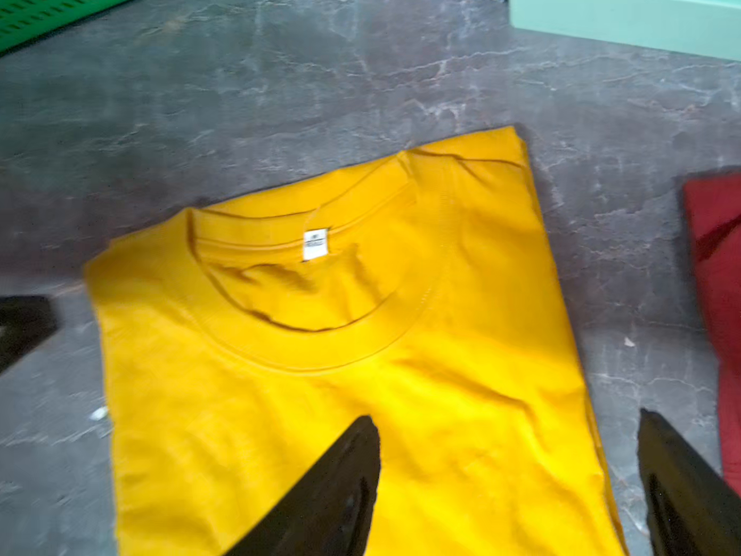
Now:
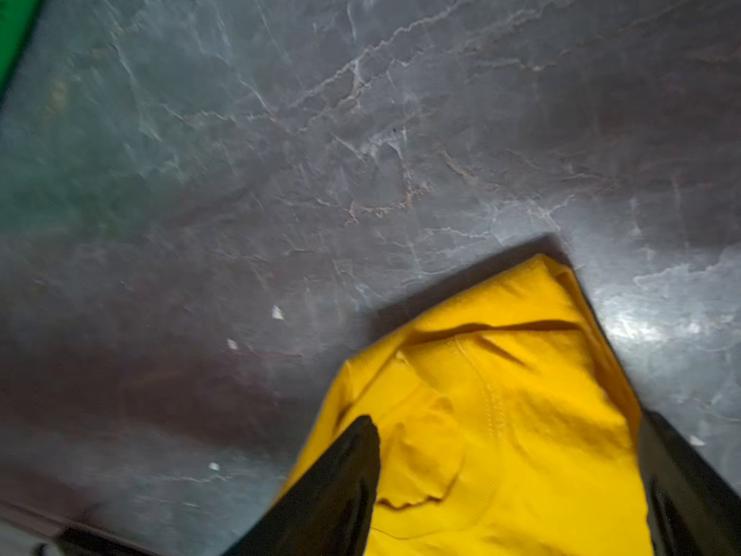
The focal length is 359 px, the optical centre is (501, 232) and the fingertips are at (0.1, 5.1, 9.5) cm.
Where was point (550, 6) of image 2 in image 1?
[563, 63]
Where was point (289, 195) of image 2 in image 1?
[358, 129]
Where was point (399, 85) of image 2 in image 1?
[468, 79]
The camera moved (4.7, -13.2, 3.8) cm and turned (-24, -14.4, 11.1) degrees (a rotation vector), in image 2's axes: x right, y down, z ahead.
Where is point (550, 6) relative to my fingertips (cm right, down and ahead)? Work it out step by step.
Same point in image 1: (563, 63)
Lens distortion: small
Without the rotation = (563, 63) rotated by (24, 14.4, -11.1) degrees = (639, -242)
Shift in y = -242 - 6 = -248 px
Pixels from centre = -242 - 232 = -474 px
Depth = (focal length · move down - pixels from centre · move ahead) / shift = (359 · (-13.2) - (-474) · 3.8) / (-248) = (-4738.8 - (-1801.2)) / (-248) = -2937.6 / (-248) = 11.8 cm
Right of the camera ≈ 1.6 cm
Down from the camera ≈ -6.9 cm
From the fingertips = (right, down, depth) - fingertips = (1.6, -6.9, 11.8) - (0.1, 5.1, 9.5) = (1.5, -12.0, 2.3) cm
Is that point where the fingertips would close? no
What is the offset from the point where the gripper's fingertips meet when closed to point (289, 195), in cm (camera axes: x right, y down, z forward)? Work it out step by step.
Same point in image 1: (358, 129)
Lens distortion: small
Without the rotation = (358, 129) rotated by (24, 14.4, -11.1) degrees = (401, -22)
Shift in y = -22 - 195 = -217 px
Pixels from centre = -22 - 232 = -254 px
Depth = (focal length · move down - pixels from centre · move ahead) / shift = (359 · (-13.2) - (-254) · 3.8) / (-217) = (-4738.8 - (-965.2)) / (-217) = -3773.6 / (-217) = 17.4 cm
Right of the camera = (x - centre x) · depth / focal length = (289 - 501) · 17.4 / 359 = -10.3 cm
Down from the camera = (y - centre y) · depth / focal length = (195 - 232) · 17.4 / 359 = -1.8 cm
From the fingertips = (right, down, depth) - fingertips = (-10.3, -1.8, 17.4) - (0.1, 5.1, 9.5) = (-10.4, -6.9, 7.9) cm
Is that point where the fingertips would close? no
